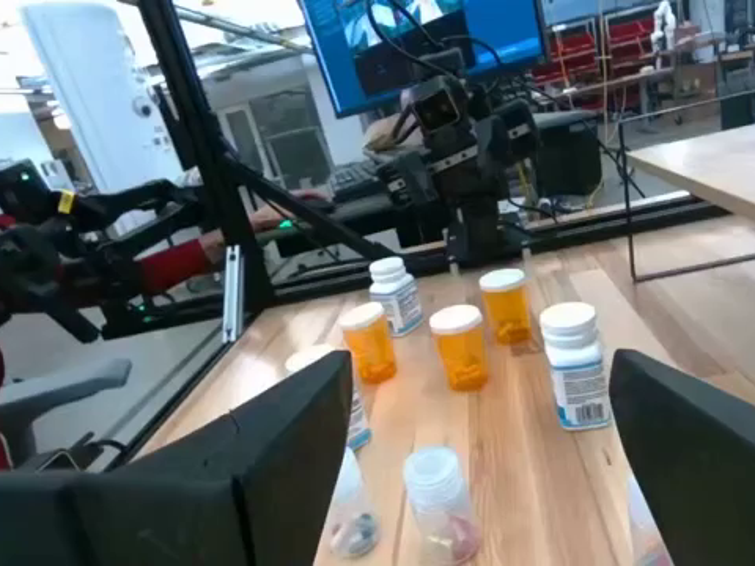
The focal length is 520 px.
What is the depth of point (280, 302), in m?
0.821
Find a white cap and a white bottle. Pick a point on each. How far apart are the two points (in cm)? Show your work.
White cap: at (456, 319), depth ~ 43.7 cm
White bottle: at (568, 327), depth ~ 34.3 cm
Offset in the image plane ~ 7.0 cm
Depth offset = 43.7 - 34.3 = 9.4 cm
Straight-line distance = sqrt(offset in the image plane**2 + depth offset**2) = sqrt(7.0**2 + 9.4**2) = 11.7 cm
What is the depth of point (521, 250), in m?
0.749
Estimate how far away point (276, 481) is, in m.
0.067
